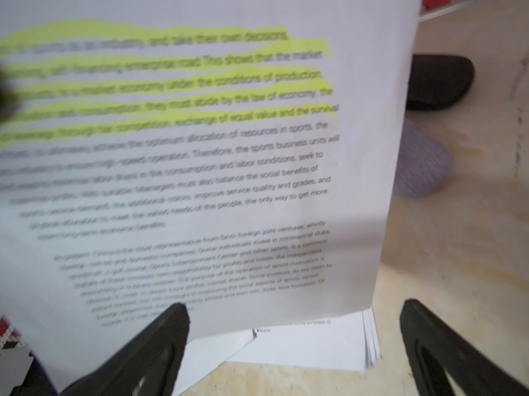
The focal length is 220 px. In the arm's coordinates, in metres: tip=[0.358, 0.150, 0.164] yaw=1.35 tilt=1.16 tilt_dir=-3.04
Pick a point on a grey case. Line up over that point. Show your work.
Grey case: pixel (422, 161)
Spot straight below the gripper: (394, 339)
Error right in the picture ≈ 0.070 m
Error up in the picture ≈ 0.142 m
Picture right, in the arm's axes = (cos(yaw), sin(yaw)) = (cos(1.35), sin(1.35)) = (0.219, 0.976)
Picture up, in the arm's axes = (-sin(yaw), cos(yaw)) = (-0.976, 0.219)
Move = error right · picture right + error up · picture up = 0.070 · (0.219, 0.976) + 0.142 · (-0.976, 0.219) = (-0.123, 0.099) m
New position = tip + move = (0.358, 0.150) + (-0.123, 0.099) = (0.235, 0.249) m
Distance to move = √((-0.123)² + 0.099²) = 0.158 m
Already lined up (within 0.02 m)? 0.158 ≥ 0.02, so no
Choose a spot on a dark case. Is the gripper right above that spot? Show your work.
Dark case: pixel (439, 82)
Spot straight below the gripper: (394, 339)
Error right in the picture ≈ 0.113 m
Error up in the picture ≈ 0.236 m
Picture right, in the arm's axes = (cos(yaw), sin(yaw)) = (cos(1.35), sin(1.35)) = (0.219, 0.976)
Picture up, in the arm's axes = (-sin(yaw), cos(yaw)) = (-0.976, 0.219)
Move = error right · picture right + error up · picture up = 0.113 · (0.219, 0.976) + 0.236 · (-0.976, 0.219) = (-0.206, 0.162) m
New position = tip + move = (0.358, 0.150) + (-0.206, 0.162) = (0.152, 0.312) m
Distance to move = √((-0.206)² + 0.162²) = 0.262 m
Lined up (within 0.02 m)? 0.262 ≥ 0.02, so no
